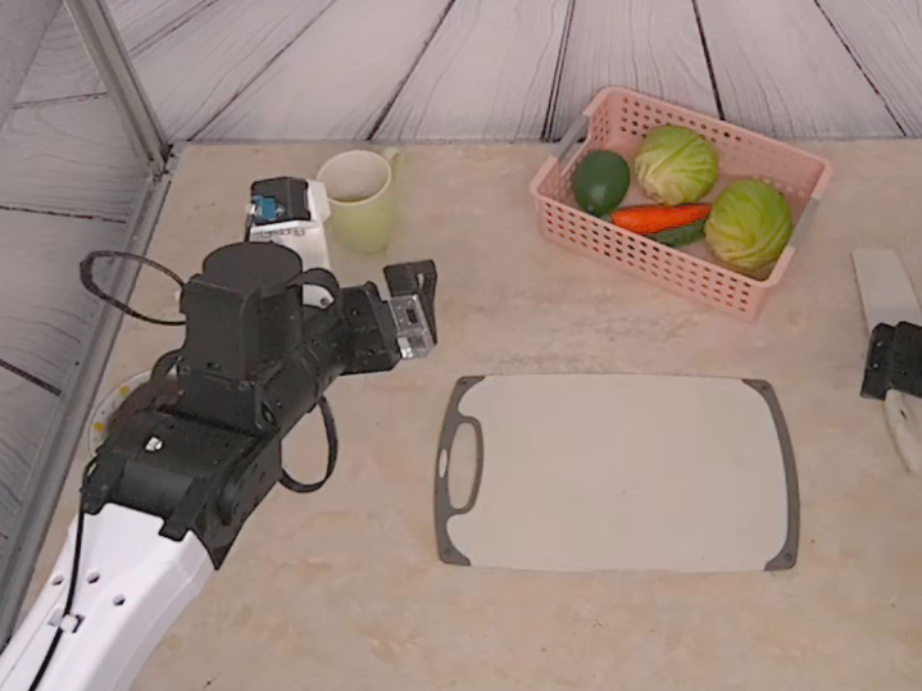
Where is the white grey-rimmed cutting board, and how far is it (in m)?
(640, 472), 0.952 m
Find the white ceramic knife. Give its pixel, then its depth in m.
(888, 298), 1.082 m
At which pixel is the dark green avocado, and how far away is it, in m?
(599, 183), 1.149 m
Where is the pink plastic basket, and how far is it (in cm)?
(612, 121), 121.6 cm
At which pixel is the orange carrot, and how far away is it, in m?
(639, 221), 1.128 m
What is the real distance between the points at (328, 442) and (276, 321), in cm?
13.8
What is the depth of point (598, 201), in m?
1.130
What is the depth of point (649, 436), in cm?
97.8
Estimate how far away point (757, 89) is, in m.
1.214
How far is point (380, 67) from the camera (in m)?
1.188
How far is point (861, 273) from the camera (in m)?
1.113
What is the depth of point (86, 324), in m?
1.116
